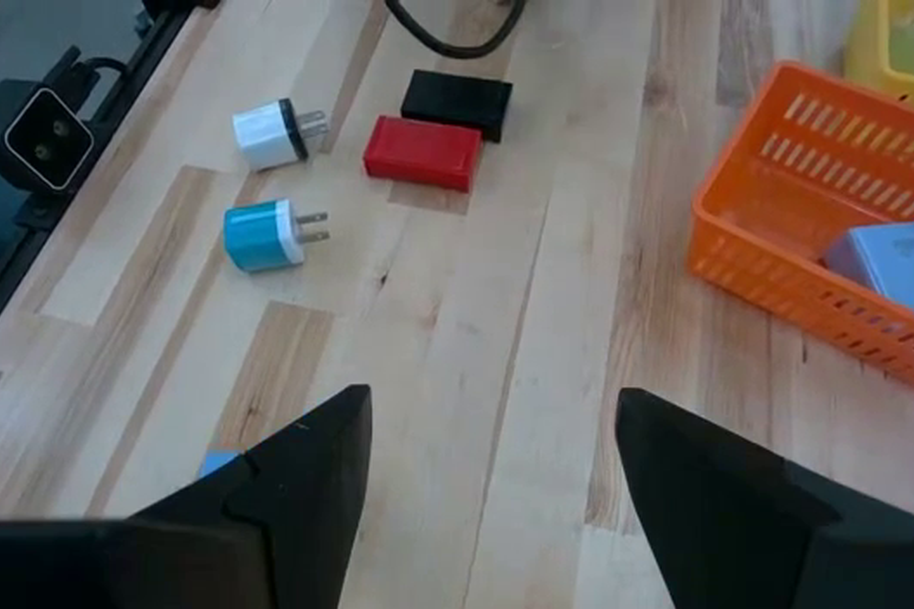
Input: Trimming the image upward from its lower edge, which of the red rectangle at column 419, row 153 or the light-blue block at column 897, row 256 is the first to be trimmed off?
Output: The light-blue block.
Input: Once the picture is given a quarter turn to the right, is the black rectangle at column 454, row 101 positioned lower or higher than the light-blue block at column 897, row 256?
Output: Higher.
Input: With the camera held level facing south, which way from centre lies the orange basket at column 840, row 161, east or west?
Output: West.
Input: If the column index for the light-blue block at column 897, row 256 were accidentally copied from the red rectangle at column 419, row 153, would it be too large or too small, with columns numbered left to right?
Output: Too small.
